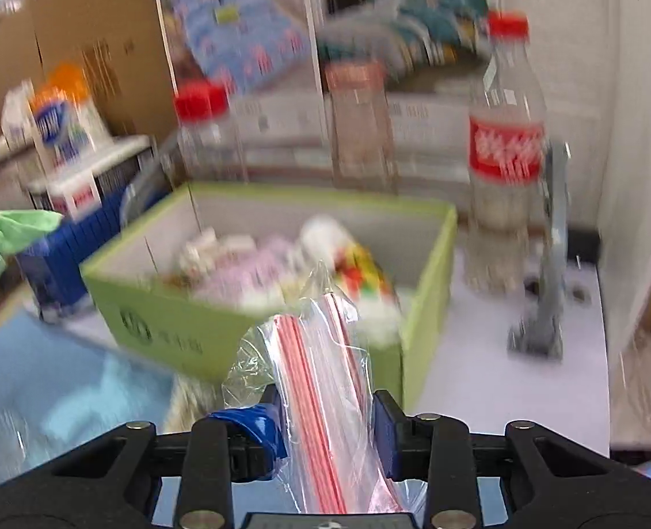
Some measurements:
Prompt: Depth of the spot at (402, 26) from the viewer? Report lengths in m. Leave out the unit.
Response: 0.390

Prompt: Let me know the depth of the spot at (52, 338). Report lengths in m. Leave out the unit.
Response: 0.415

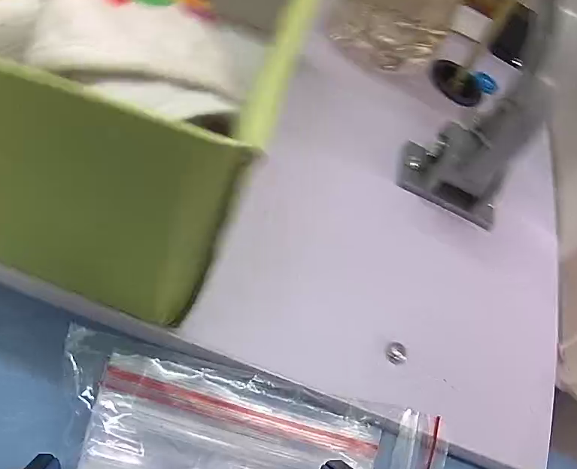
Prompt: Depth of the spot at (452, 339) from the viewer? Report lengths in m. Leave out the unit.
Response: 0.203

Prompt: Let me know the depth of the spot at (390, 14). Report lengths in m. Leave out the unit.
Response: 0.250

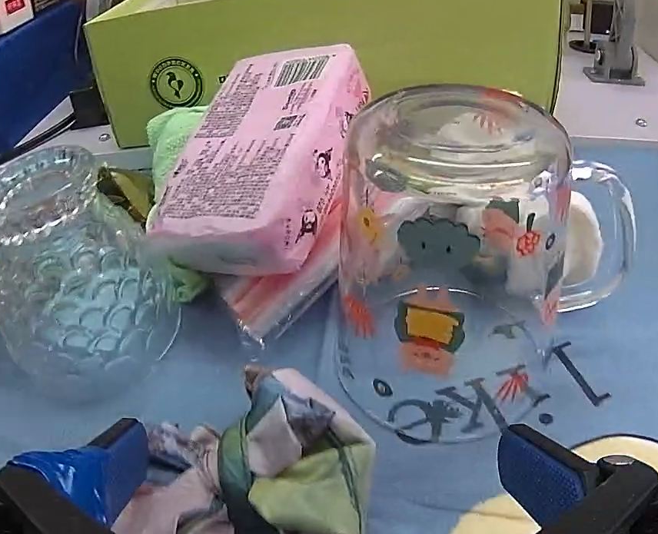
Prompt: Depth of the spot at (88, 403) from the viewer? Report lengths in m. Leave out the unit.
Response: 0.213

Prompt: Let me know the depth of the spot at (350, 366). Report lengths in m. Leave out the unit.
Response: 0.198

